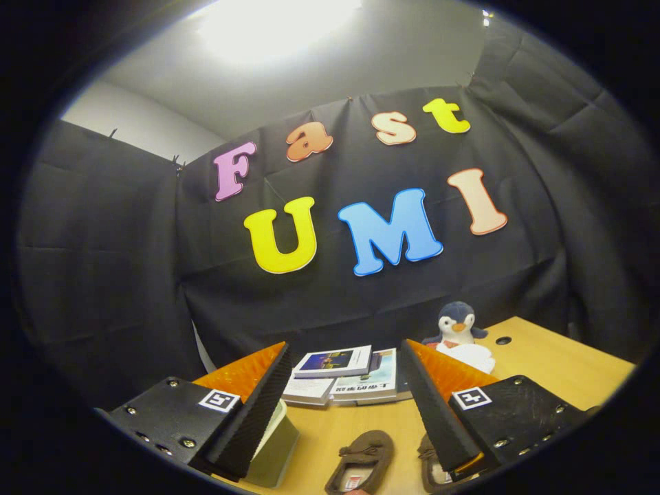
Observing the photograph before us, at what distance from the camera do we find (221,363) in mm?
940

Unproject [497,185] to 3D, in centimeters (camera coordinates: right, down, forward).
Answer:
(68.0, -30.3, 71.1)

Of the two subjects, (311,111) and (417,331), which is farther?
(311,111)

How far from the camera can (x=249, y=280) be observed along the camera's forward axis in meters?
0.947

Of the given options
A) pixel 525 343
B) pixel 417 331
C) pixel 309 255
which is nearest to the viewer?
pixel 525 343

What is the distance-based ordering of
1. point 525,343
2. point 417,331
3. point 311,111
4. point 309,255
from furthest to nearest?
point 311,111
point 309,255
point 417,331
point 525,343

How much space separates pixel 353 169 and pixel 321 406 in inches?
38.73

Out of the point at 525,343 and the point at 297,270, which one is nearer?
the point at 525,343

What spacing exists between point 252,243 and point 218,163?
61.9cm

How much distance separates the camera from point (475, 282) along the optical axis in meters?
0.703

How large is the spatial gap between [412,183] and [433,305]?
55.3 centimetres

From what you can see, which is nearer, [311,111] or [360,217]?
[360,217]

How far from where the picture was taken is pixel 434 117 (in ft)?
2.742

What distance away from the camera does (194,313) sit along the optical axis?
974 mm

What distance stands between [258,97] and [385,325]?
8.904ft

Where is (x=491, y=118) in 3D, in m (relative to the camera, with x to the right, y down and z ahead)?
(0.778, -0.758, 0.716)

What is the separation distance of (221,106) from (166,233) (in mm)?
2036

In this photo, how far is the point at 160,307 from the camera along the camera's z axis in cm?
79.8

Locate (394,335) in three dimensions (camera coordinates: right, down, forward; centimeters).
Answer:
(24.4, 39.1, 78.4)

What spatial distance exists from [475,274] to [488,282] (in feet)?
0.218

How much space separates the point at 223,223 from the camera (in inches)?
40.16

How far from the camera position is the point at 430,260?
0.780m

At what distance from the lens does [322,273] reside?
88.6cm
